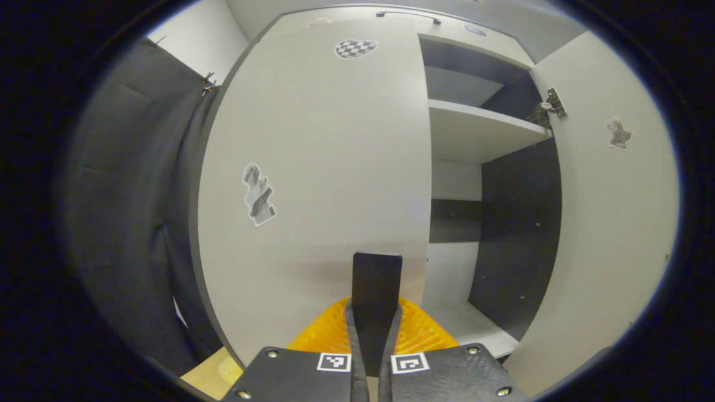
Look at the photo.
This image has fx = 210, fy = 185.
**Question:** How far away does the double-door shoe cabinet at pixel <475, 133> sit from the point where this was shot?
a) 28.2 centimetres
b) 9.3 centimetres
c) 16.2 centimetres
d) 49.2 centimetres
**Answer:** a)

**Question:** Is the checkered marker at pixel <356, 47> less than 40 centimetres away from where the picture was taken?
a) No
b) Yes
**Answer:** b)

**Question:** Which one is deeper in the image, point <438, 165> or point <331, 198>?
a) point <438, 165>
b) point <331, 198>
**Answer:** a)

